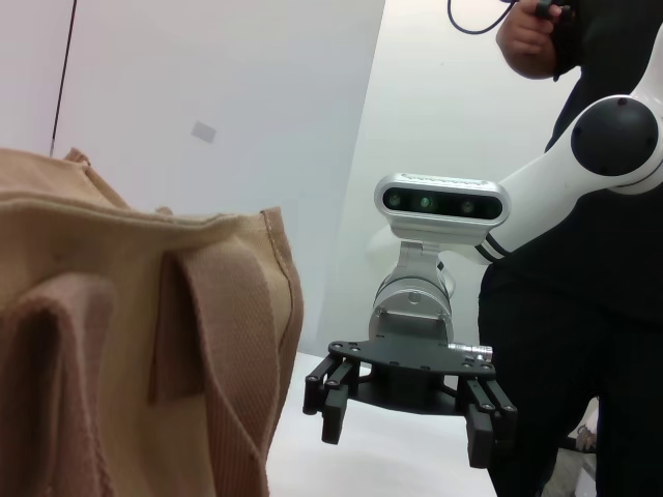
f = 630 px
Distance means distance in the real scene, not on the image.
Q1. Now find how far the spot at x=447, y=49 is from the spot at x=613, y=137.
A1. approx. 119 centimeters

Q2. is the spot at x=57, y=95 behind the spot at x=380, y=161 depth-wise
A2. no

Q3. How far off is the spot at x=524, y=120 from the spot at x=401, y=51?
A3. approx. 37 centimeters

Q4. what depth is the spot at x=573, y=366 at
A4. approx. 94 centimeters

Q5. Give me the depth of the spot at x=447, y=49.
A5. approx. 163 centimeters

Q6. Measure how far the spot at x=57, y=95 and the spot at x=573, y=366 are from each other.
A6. approx. 82 centimeters

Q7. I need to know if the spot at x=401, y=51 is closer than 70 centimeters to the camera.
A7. no

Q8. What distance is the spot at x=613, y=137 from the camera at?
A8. approx. 53 centimeters

